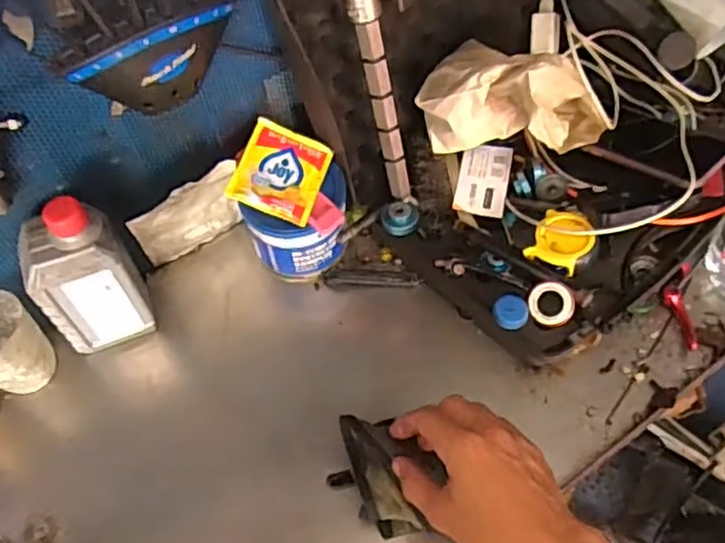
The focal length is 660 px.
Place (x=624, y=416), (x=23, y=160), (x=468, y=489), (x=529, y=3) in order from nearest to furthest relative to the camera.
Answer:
(x=468, y=489), (x=23, y=160), (x=624, y=416), (x=529, y=3)

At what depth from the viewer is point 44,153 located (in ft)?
1.772

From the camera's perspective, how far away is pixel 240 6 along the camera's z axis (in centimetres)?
55.8

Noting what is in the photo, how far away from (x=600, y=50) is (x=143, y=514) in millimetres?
631

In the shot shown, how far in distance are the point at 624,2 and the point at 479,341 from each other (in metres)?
0.353

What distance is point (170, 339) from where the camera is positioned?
2.184ft

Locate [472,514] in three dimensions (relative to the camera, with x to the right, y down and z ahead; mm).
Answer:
(75, 165, 447)

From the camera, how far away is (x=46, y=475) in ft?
2.007

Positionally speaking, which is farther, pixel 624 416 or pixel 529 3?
pixel 529 3

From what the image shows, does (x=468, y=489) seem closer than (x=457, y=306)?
Yes

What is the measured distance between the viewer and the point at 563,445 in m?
0.579

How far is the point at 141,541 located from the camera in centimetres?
56.4

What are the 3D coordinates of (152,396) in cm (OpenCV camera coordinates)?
(-20.2, 12.1, 63.5)

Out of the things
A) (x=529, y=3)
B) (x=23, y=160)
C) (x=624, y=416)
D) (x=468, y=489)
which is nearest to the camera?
(x=468, y=489)

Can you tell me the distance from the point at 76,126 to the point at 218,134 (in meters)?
0.136

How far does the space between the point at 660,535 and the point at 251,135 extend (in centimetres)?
96.2

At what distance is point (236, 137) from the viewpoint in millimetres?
651

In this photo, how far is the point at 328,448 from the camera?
0.605 m

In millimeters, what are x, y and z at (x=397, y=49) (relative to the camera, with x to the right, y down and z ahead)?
(35, -219, 656)

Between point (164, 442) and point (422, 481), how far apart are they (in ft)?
0.861

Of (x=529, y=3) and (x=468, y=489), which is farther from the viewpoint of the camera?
(x=529, y=3)

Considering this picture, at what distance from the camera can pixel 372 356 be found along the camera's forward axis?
25.79 inches

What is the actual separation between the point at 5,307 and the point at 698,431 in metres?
1.079
